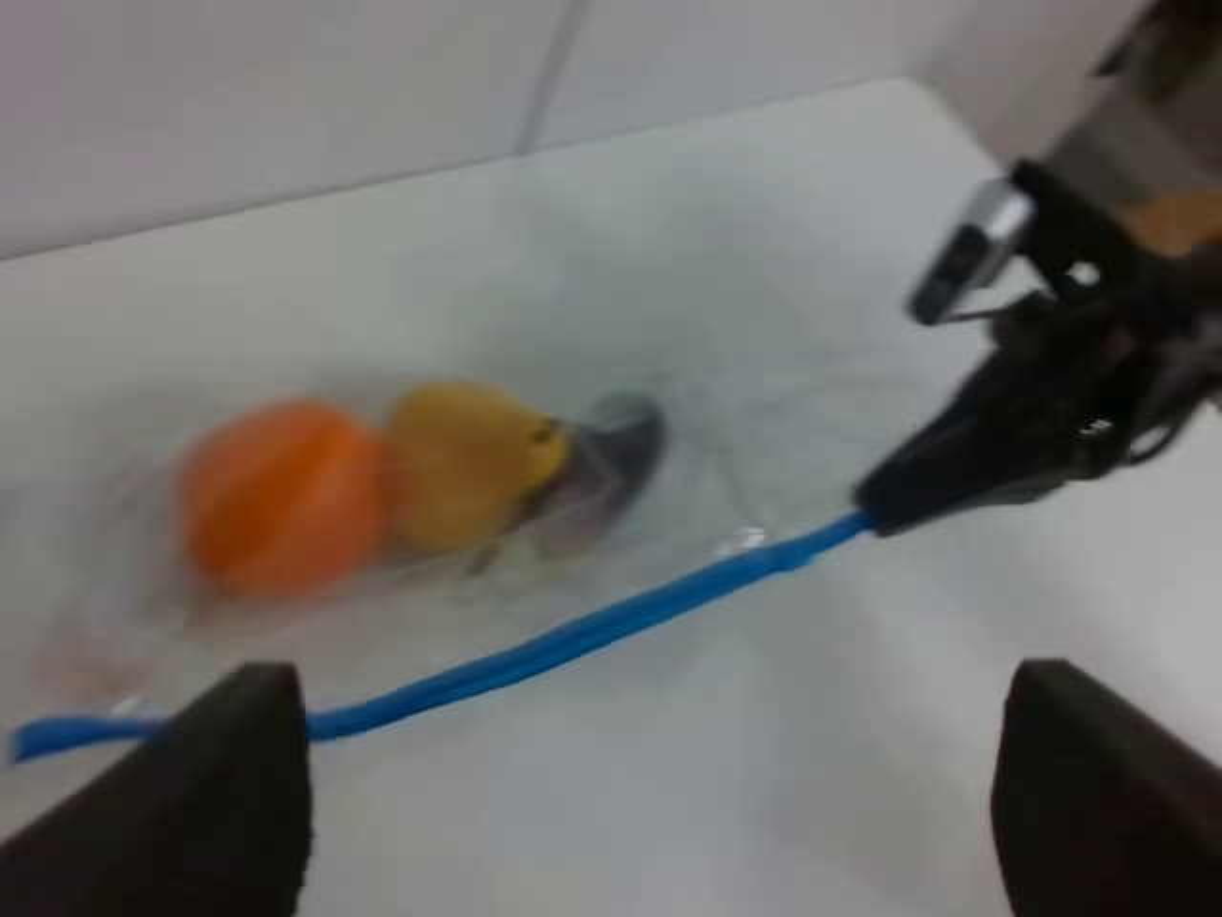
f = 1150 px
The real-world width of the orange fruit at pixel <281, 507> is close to 0.077 metres.
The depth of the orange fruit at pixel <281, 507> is 0.446 metres.
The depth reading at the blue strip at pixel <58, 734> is 0.406 metres.
